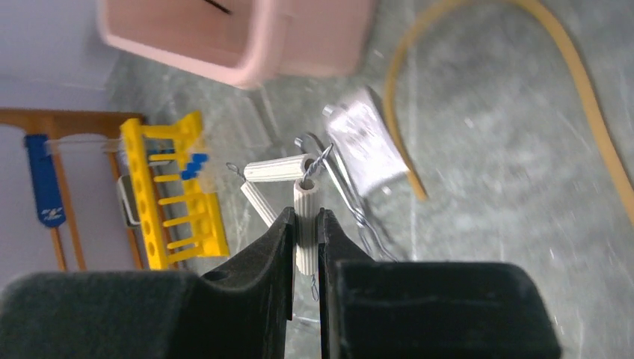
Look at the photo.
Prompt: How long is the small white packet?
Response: 3.8 inches

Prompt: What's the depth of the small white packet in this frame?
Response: 12.7 inches

